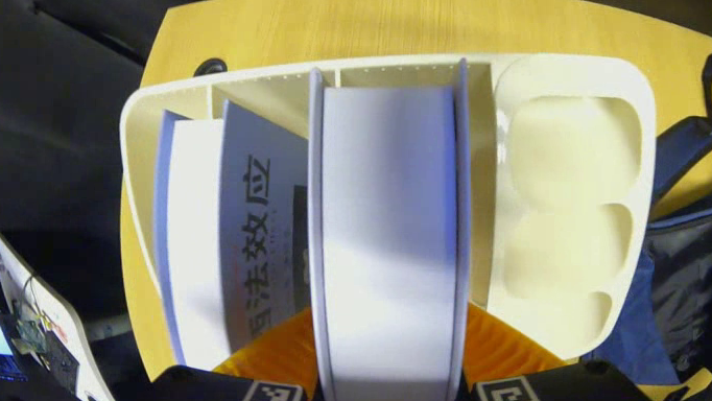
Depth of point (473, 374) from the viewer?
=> 3.2 in
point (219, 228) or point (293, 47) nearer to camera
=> point (219, 228)
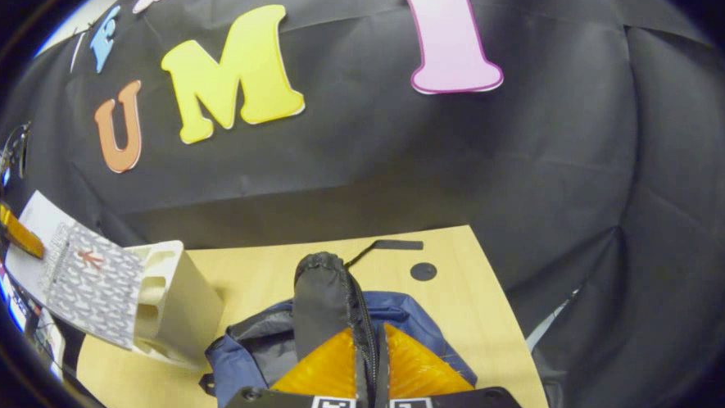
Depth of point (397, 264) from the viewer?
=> 22.4 in
